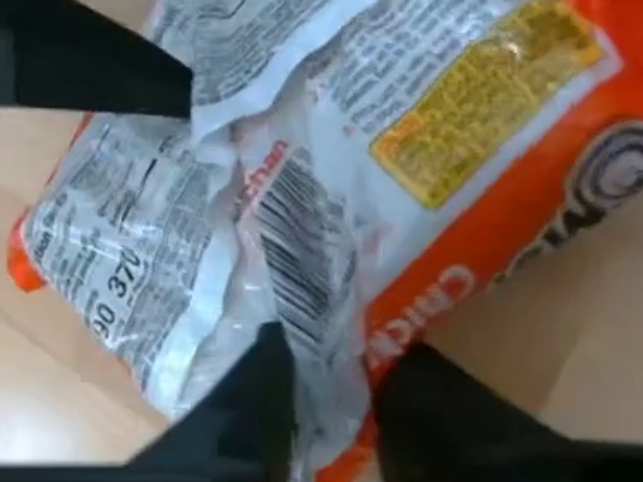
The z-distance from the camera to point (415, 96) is 9.4 centimetres.
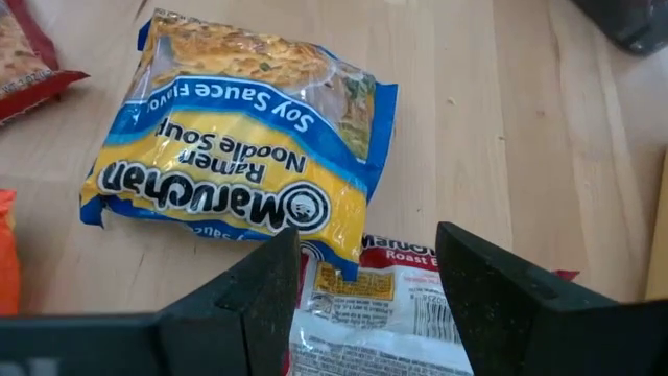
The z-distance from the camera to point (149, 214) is 14.3 centimetres.
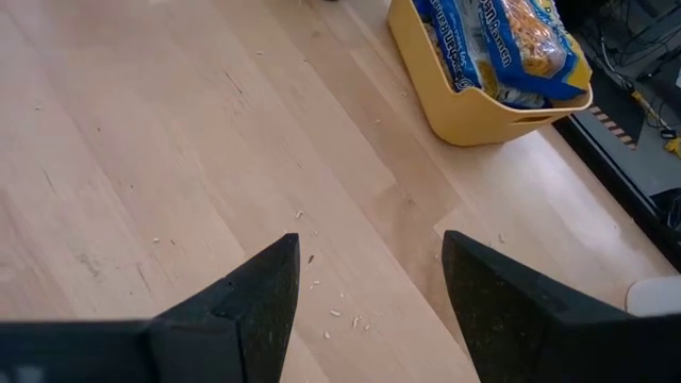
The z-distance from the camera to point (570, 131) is 41.1 centimetres.
